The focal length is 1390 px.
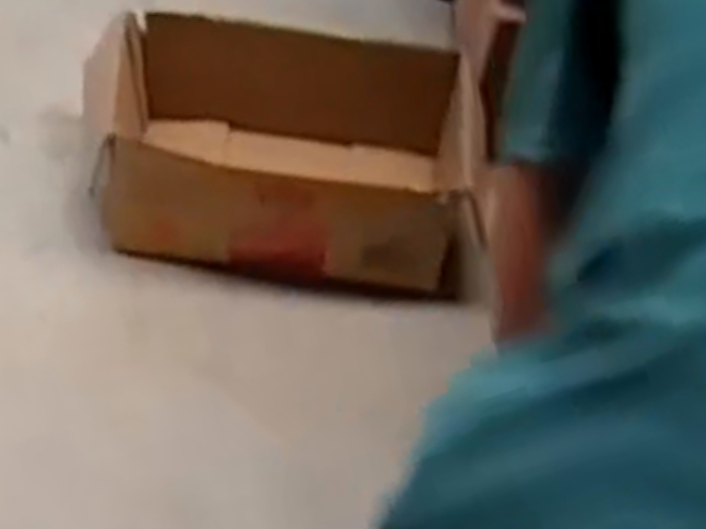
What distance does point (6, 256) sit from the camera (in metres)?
1.662

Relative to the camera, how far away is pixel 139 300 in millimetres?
1669

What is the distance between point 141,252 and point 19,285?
0.497ft

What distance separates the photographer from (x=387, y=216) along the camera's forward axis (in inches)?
61.12

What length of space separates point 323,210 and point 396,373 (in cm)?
20.0

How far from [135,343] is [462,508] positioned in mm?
1140

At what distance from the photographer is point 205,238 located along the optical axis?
1.663 metres

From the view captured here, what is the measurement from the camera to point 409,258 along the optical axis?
1584mm

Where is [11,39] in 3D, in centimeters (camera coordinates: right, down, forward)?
(-46.7, -30.8, 186.7)

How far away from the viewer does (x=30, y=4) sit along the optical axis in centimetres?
192.0

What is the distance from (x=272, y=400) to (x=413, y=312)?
0.629 feet

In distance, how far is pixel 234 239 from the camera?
5.427 ft

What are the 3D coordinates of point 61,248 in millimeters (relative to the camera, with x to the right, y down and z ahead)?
(-355, -19, 1679)

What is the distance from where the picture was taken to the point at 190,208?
5.383ft

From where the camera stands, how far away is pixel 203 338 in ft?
5.394

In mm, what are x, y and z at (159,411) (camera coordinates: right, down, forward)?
(-218, 164, 1570)
